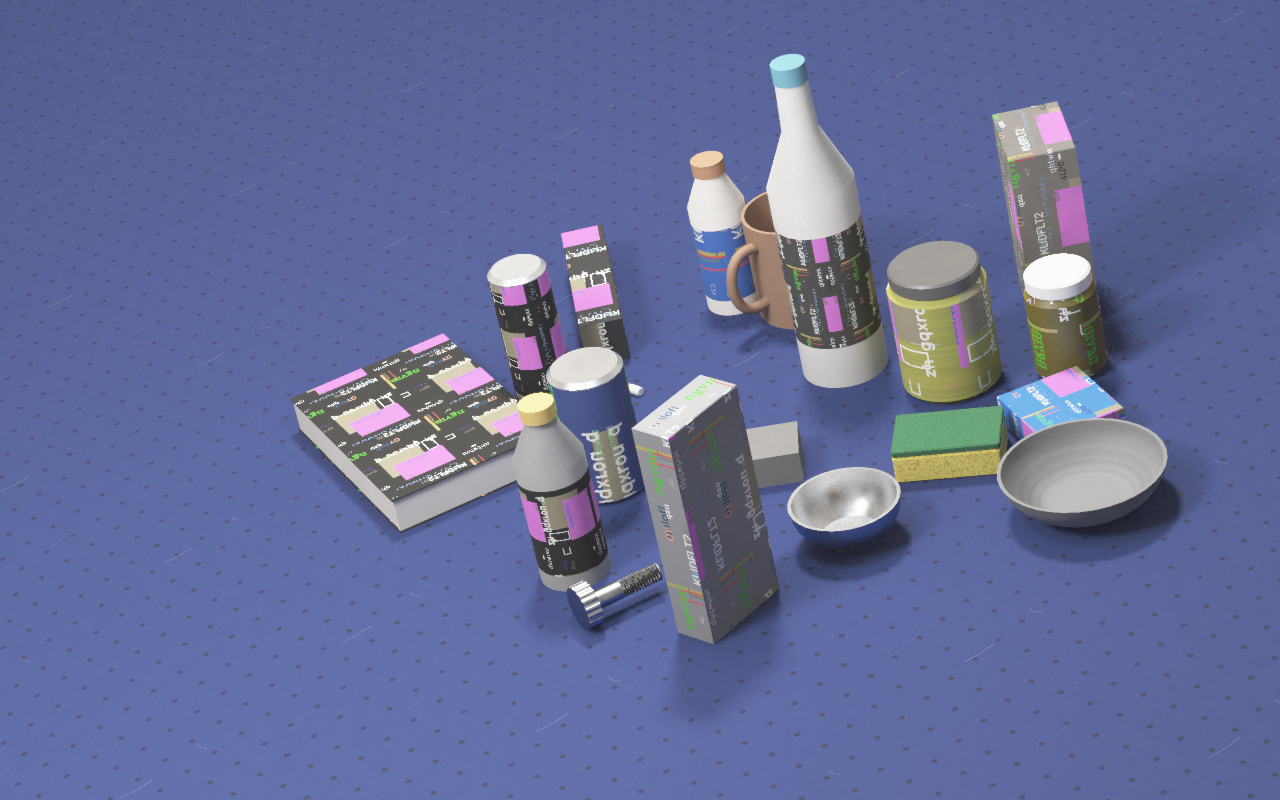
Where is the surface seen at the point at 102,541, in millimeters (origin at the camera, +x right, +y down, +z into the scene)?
(-472, 124, 3407)

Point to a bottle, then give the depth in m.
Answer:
[718, 231], 3.488 m

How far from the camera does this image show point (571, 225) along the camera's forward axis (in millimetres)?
3741

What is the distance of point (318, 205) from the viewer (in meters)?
3.880

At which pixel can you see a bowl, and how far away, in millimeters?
(1083,471), 3191 millimeters

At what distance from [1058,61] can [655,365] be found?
61.4cm

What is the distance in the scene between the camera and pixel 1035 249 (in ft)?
11.013

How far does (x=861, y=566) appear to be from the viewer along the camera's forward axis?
123.81 inches

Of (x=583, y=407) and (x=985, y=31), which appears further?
(x=985, y=31)

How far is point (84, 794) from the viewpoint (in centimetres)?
308.2

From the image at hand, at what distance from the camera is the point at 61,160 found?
4.084 meters

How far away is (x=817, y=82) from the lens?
12.793 ft

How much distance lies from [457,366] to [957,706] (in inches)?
28.09

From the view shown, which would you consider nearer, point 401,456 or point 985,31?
point 401,456

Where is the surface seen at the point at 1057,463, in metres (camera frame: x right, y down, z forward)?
(0.344, 0.052, 3.196)

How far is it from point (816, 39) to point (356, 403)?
775 mm

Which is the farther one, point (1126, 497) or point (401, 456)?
point (401, 456)

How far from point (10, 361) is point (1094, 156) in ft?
3.452

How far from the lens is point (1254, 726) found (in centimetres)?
286.5
